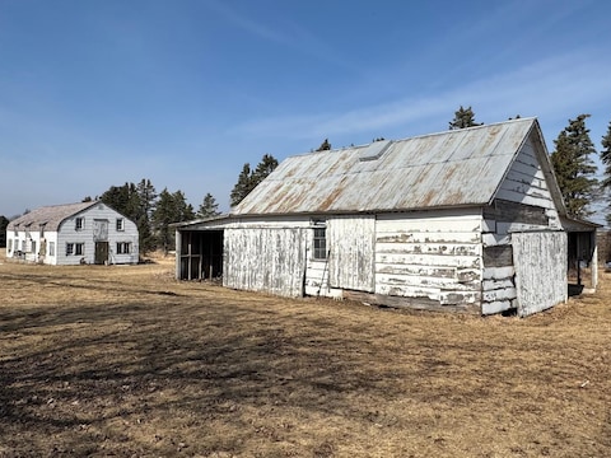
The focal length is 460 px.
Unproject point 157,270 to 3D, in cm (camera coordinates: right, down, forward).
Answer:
(-1087, 304, 3444)

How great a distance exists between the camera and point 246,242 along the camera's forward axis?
2030 cm

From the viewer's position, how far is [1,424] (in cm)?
530

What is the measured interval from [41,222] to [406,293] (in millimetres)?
39700

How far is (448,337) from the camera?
10701mm

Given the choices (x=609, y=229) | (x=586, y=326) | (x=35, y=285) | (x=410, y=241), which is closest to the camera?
(x=586, y=326)

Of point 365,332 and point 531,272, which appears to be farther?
point 531,272

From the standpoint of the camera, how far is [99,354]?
8505 mm

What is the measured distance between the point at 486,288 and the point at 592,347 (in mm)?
3839

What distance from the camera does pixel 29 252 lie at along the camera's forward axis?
43.6 meters

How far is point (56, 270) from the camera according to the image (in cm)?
3315

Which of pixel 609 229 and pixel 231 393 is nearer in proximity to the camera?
pixel 231 393

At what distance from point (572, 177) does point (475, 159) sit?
862 inches

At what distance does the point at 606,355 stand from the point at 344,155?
13.7 metres

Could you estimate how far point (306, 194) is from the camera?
19.3 meters

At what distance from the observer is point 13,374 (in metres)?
7.25

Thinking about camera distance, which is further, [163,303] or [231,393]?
[163,303]

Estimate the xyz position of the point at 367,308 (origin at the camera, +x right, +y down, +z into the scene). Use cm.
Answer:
(206, 264, 1539)

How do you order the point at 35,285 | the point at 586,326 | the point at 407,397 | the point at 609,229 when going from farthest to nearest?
the point at 609,229 → the point at 35,285 → the point at 586,326 → the point at 407,397

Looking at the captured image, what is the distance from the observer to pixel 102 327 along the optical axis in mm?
10956

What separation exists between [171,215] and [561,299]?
174 feet

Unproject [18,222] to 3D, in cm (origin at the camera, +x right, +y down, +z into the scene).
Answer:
(-2915, -71, 4808)

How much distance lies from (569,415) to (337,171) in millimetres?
14716
